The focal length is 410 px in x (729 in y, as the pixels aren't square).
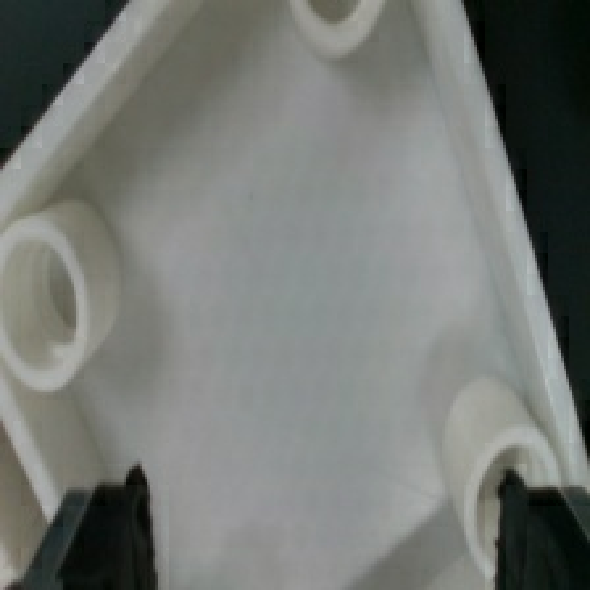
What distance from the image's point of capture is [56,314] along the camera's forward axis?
0.16 meters

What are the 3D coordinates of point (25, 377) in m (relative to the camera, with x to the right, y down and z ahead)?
(-0.096, 0.017, 0.147)

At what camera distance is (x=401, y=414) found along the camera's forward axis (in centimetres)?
16.8

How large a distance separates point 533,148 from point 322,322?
0.09 metres

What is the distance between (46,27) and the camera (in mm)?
151

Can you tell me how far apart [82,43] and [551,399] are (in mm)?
183

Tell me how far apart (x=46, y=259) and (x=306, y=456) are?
0.360 ft

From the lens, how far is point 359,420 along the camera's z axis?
0.17m

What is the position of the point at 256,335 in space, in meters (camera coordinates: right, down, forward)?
(-0.017, 0.010, 0.164)

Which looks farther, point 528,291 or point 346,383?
point 346,383

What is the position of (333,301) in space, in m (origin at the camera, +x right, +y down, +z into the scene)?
(0.013, 0.002, 0.162)

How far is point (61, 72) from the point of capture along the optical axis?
153mm

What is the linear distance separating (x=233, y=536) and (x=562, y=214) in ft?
0.49

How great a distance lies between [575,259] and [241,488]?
0.463 ft

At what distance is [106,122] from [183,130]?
0.090 feet

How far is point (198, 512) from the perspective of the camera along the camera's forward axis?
17.4cm

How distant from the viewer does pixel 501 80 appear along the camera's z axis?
0.15 metres

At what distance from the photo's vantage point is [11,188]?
5.42 inches

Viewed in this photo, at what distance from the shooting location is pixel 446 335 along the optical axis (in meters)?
0.16
